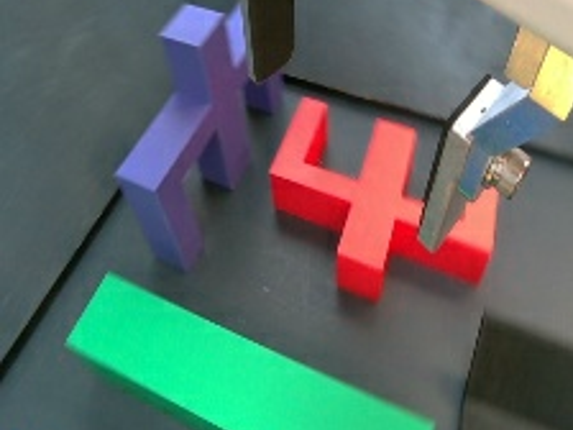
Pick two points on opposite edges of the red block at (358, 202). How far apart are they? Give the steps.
True size ≈ 15.4 cm
Edges: (269, 173), (493, 247)
Size in pixels = √((493 − 269)² + (247 − 173)²) = 236 px
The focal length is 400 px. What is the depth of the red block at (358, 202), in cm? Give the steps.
Distance from the camera = focal length × true size / size in pixels = 400 × 15.4 / 236 = 26.1 cm
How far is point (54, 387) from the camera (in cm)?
24.7
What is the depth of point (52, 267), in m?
0.274
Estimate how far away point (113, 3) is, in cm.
33.5
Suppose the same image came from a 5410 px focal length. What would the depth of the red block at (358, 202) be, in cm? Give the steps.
Distance from the camera = focal length × true size / size in pixels = 5410 × 15.4 / 236 = 353.0 cm
